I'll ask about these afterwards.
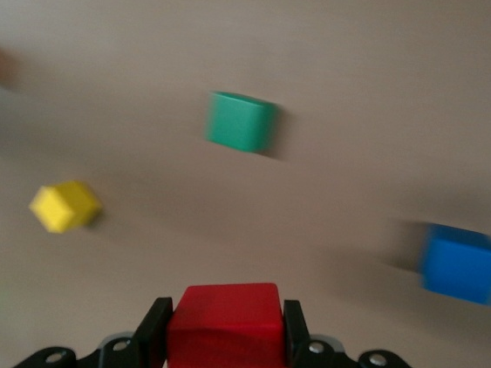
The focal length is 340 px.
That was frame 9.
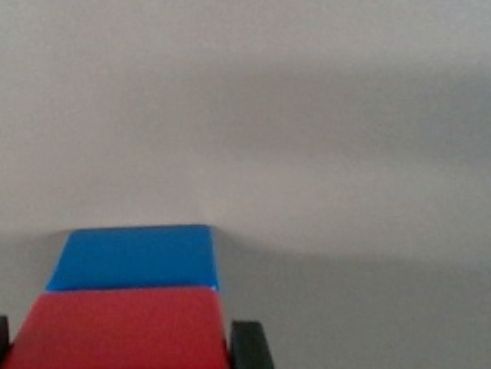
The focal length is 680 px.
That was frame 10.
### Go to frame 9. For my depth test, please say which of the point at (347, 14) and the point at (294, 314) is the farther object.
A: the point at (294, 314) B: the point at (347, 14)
B

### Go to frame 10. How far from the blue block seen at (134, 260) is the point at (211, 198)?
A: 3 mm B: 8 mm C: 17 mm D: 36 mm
D

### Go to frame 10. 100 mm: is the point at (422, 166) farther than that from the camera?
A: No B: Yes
B

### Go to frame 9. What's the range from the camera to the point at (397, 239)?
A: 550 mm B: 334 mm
B

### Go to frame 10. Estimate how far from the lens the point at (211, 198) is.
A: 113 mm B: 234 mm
B

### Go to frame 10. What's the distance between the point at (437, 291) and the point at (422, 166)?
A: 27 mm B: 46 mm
B

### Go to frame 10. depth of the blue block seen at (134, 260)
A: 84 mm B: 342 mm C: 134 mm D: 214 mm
D

